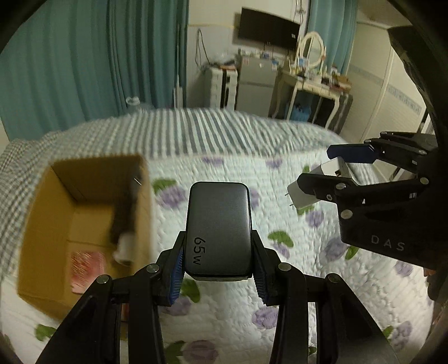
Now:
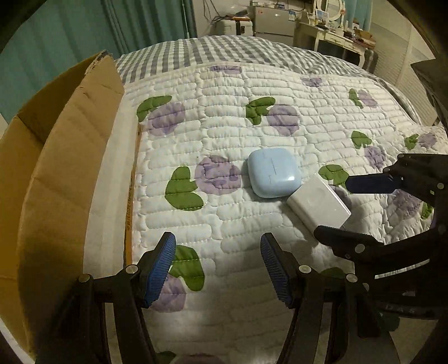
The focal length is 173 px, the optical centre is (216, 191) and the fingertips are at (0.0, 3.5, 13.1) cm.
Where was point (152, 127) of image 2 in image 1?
[163, 202]
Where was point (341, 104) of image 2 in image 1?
[294, 181]
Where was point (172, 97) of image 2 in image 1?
[176, 181]
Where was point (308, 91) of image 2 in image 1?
[270, 174]
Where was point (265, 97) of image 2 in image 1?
[238, 183]
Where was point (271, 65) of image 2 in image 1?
[245, 154]
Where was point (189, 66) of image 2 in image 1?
[187, 154]
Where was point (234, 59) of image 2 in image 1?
[219, 148]
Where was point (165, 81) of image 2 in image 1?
[170, 166]
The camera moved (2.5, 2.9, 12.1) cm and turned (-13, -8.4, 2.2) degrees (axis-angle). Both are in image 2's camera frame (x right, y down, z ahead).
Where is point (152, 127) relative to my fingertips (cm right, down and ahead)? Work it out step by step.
Same point in image 1: (163, 202)
Lens distortion: too large to triangulate
Depth ≈ 18.4 cm
Right of the camera ≈ -7.5 cm
Down from the camera ≈ -7.6 cm
From the fingertips = (right, down, depth) − fingertips = (-7.5, -7.6, 18.4) − (0.0, 3.5, 13.1) = (-7.5, -11.1, 5.3) cm
Between the fingers? no
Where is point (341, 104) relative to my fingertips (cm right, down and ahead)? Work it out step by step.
Same point in image 1: (294, 181)
Lens distortion: too large to triangulate
Depth ≈ 18.7 cm
Right of the camera ≈ 19.1 cm
Down from the camera ≈ -13.5 cm
From the fingertips = (right, down, depth) − fingertips = (19.1, -13.5, 18.7) − (0.0, 3.5, 13.1) = (19.1, -17.0, 5.6) cm
Between the fingers? no
